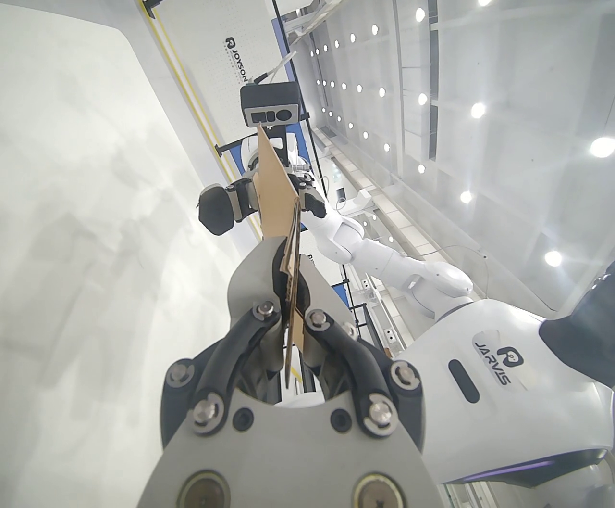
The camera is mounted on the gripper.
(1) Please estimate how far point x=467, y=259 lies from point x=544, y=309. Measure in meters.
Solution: 1.480 meters
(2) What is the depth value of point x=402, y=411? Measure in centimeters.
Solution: 6.2 centimeters
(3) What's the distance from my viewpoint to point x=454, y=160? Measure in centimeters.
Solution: 412.5 centimeters
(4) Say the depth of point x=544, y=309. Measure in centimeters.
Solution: 333.3 centimeters
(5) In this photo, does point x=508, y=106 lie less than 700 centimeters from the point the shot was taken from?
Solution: Yes
